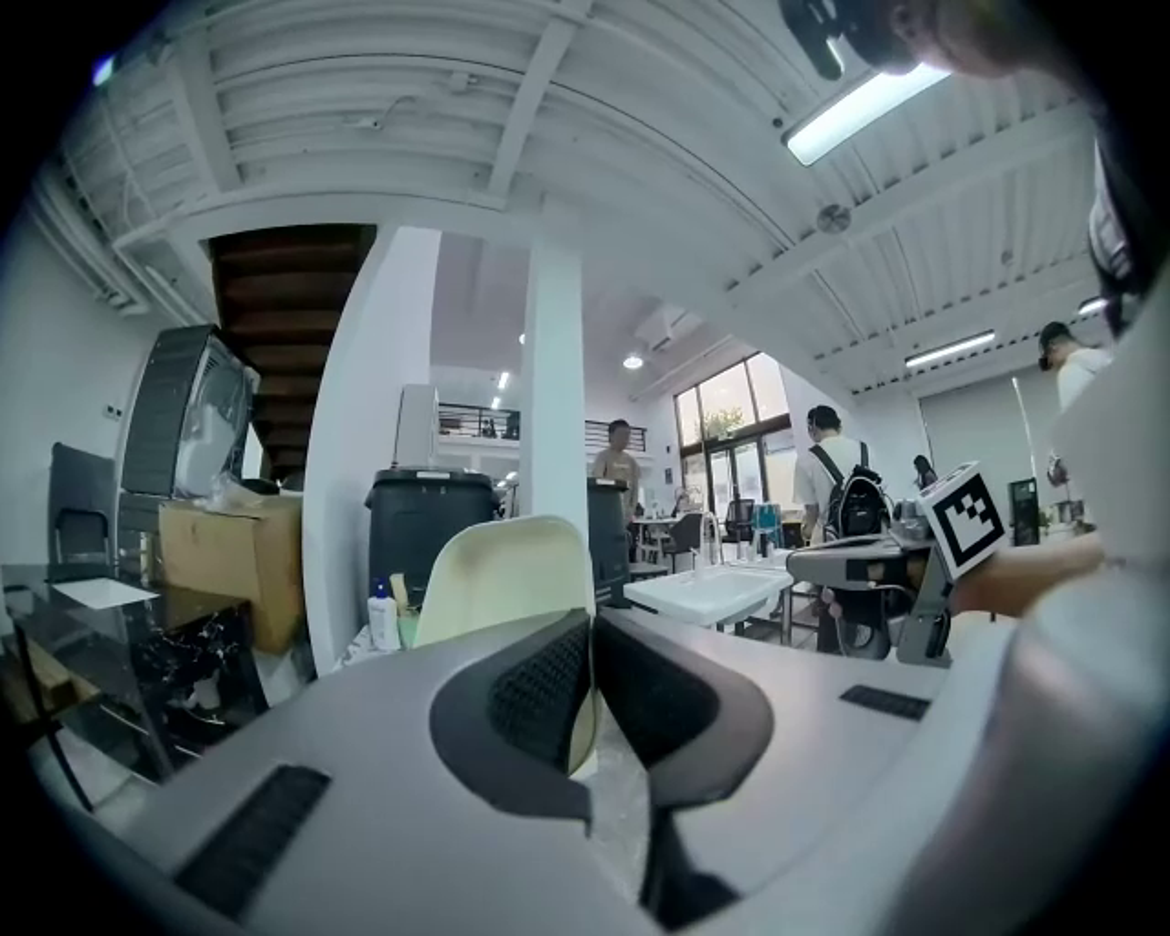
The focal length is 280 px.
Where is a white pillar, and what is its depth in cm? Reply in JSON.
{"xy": [554, 362], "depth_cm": 106.7}
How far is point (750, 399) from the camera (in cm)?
565.3
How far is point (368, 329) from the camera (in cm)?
105.2
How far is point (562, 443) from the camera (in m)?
1.03
